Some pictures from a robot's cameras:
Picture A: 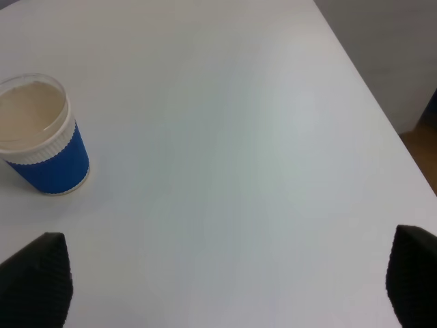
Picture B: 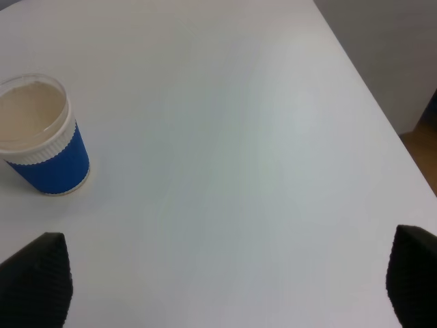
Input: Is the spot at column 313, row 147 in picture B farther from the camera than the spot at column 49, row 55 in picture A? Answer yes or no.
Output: No
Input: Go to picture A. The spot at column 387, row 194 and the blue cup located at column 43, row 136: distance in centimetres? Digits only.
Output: 31.6
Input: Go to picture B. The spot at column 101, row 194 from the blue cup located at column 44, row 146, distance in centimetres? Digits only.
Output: 8.7
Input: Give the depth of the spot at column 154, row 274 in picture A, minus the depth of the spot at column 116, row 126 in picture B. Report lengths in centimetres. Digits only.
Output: -10.4
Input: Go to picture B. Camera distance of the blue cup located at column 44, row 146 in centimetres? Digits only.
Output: 33.7
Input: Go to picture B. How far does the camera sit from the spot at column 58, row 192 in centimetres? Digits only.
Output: 40.3
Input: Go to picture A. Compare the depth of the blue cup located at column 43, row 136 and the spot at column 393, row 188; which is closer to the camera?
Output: blue cup located at column 43, row 136
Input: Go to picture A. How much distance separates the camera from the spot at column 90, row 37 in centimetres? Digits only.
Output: 55.7
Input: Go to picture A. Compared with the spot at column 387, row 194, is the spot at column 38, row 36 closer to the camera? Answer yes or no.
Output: No
